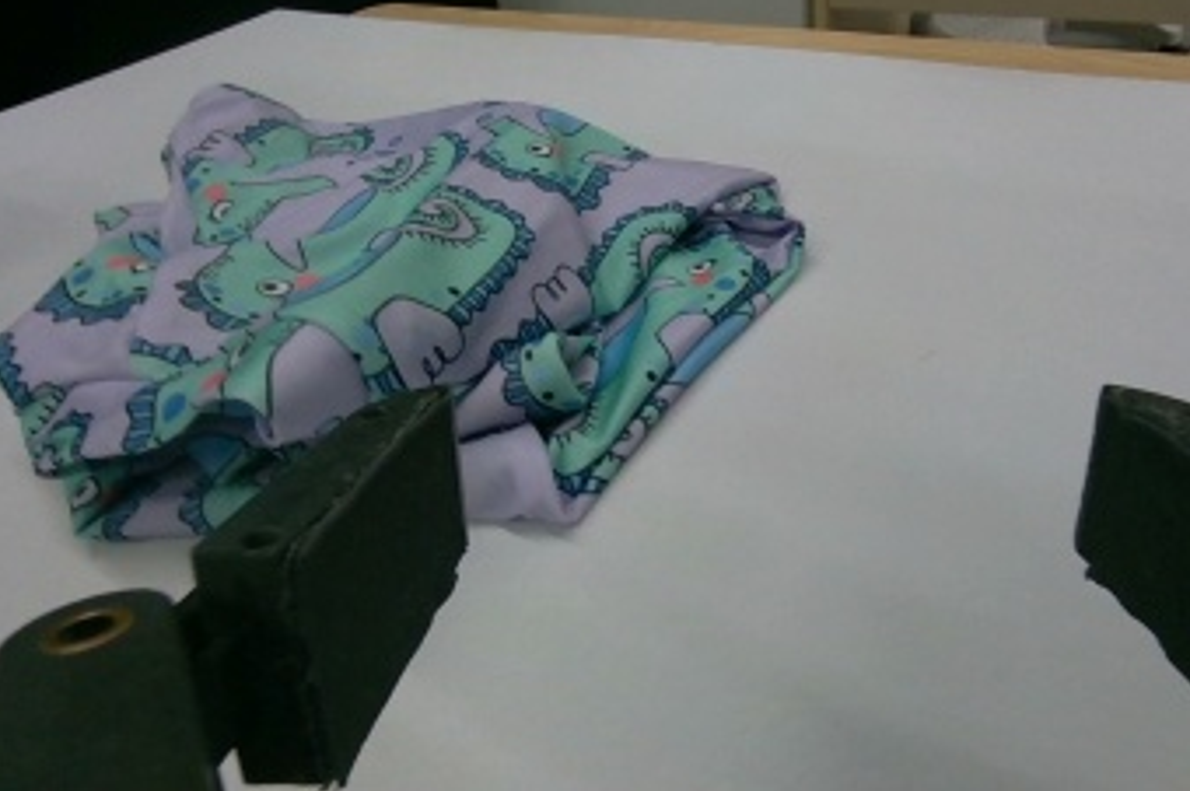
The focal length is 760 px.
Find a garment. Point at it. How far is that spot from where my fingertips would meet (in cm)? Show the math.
Where the fingertips would meet: pixel (762, 418), depth ≈ 11.2 cm
Garment: pixel (460, 246), depth ≈ 20.2 cm
Forward = object depth - fingertip depth = 20.2 - 11.2 = 9.0 cm
Right of the fingertips ≈ -7.3 cm
Down from the fingertips ≈ -4.0 cm
Total distance = √(forward² + right² + down²) = √(9.0² + (-7.3)² + (-4.0)²) = 12.3 cm
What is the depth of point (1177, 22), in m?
1.176
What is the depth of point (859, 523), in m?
0.172
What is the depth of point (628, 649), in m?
0.155
